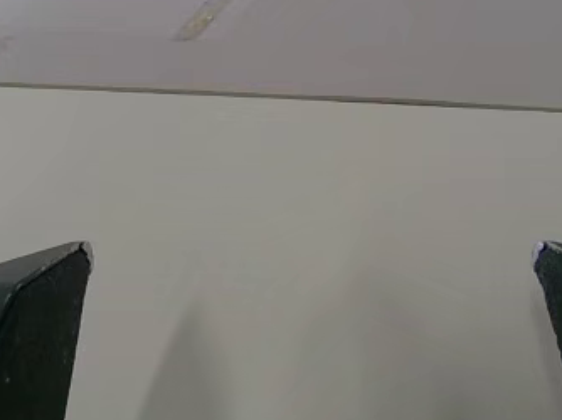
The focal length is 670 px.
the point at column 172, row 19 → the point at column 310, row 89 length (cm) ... 7.4
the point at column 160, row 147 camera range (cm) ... 18.3
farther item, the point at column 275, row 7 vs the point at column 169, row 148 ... point at column 275, row 7
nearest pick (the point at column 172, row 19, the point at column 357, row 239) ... point at column 357, row 239
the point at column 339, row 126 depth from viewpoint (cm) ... 17.9
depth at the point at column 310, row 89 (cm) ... 19.4
